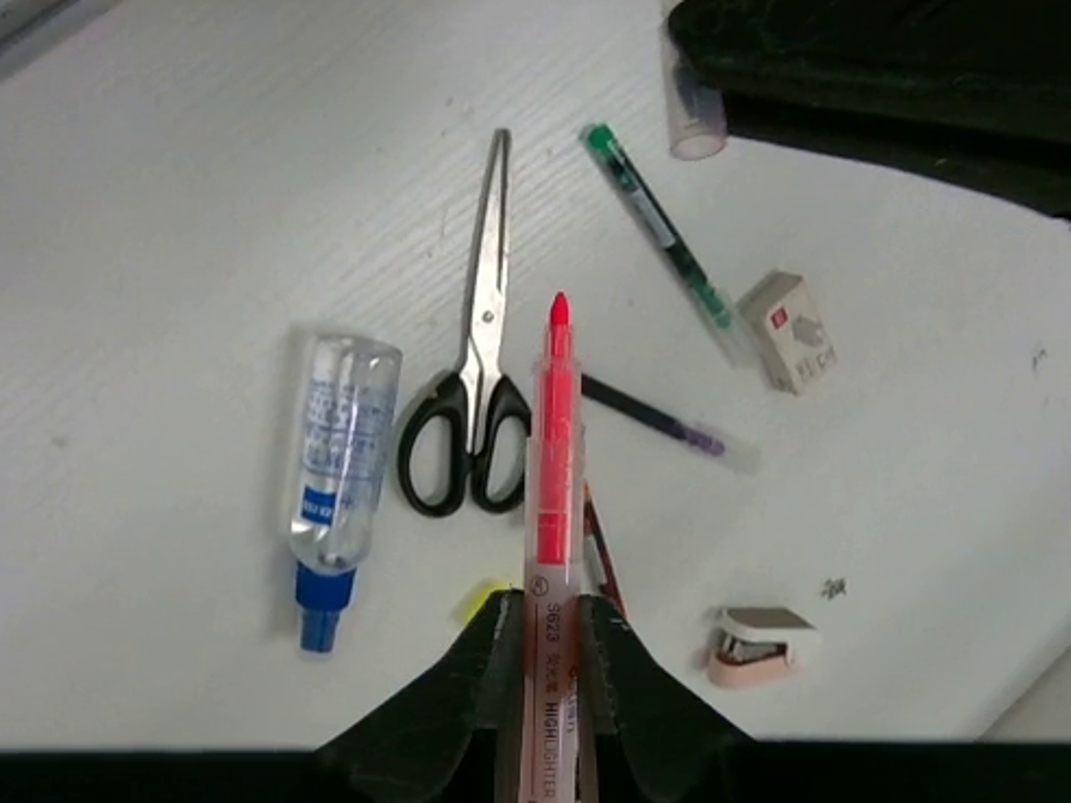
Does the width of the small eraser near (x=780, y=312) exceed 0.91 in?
Yes

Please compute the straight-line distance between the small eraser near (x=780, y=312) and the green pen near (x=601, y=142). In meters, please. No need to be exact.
It's about 0.12 m.

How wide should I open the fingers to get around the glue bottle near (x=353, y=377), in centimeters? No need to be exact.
roughly 3 cm

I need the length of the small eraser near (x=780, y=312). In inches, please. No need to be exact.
2 in or so.

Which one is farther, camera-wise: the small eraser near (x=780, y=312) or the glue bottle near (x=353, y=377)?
the small eraser

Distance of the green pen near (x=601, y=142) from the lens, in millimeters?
Its depth is about 343 mm.

